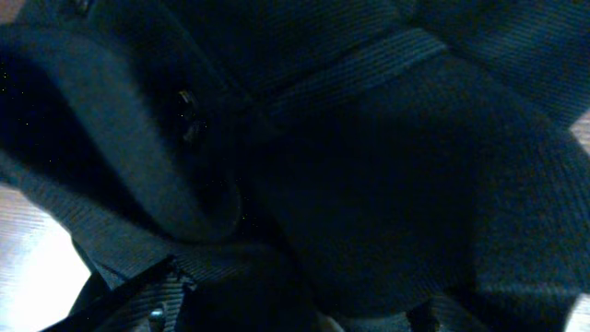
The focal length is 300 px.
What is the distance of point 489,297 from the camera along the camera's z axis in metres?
0.064

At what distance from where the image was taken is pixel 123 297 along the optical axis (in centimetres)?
6.6

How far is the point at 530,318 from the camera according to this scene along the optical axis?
62mm

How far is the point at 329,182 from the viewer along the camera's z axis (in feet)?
0.300

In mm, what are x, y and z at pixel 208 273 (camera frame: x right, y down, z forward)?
(-25, 33, 90)

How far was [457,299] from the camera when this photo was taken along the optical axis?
2.63 inches

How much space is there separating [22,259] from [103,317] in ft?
0.586

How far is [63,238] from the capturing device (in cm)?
17.3

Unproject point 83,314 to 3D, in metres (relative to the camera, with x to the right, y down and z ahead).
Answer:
(-0.042, 0.030, 0.059)

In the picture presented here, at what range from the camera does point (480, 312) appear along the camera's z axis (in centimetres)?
6.1

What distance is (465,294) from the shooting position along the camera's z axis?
0.222 feet

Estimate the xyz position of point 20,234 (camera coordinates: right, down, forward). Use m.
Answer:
(-0.161, 0.041, 0.176)

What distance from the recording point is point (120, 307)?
63 mm

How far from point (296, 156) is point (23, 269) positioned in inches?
7.86
